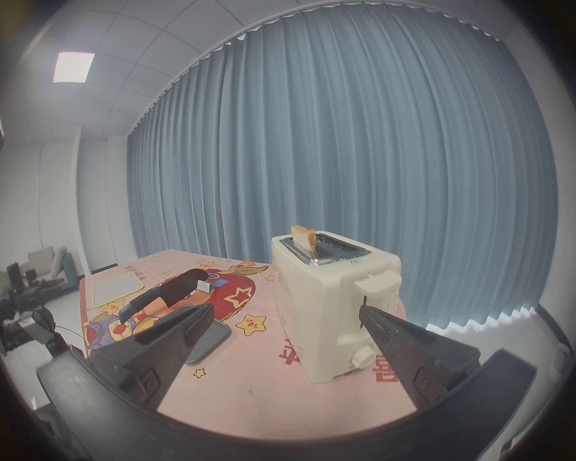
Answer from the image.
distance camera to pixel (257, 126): 101 cm.
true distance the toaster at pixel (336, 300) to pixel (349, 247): 11 cm.
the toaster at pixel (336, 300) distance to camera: 13 cm.
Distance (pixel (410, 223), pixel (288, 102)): 111 cm.
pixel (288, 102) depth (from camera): 88 cm.
